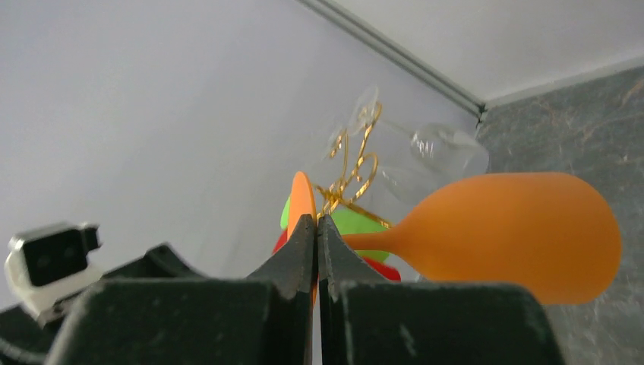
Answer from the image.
The point at column 162, row 156 lies at roughly 63 cm from the camera.
In this image, the depth of the point at column 333, row 182 is roughly 73 cm.
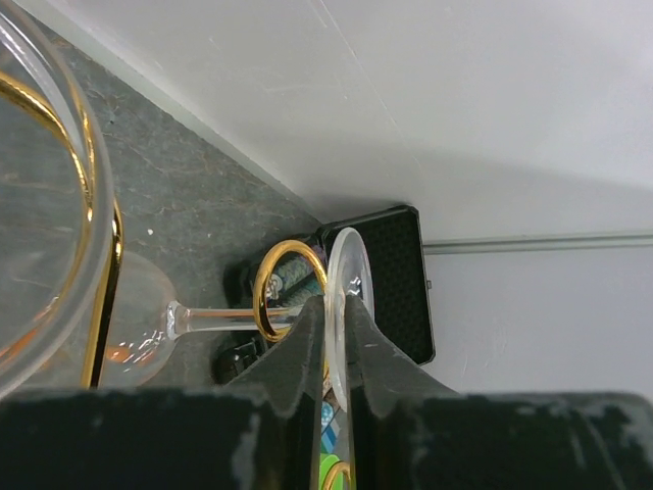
The point at column 156, row 283 lies at roughly 51 cm from the camera.
In this image, the depth of the point at column 458, row 128 is roughly 59 cm.
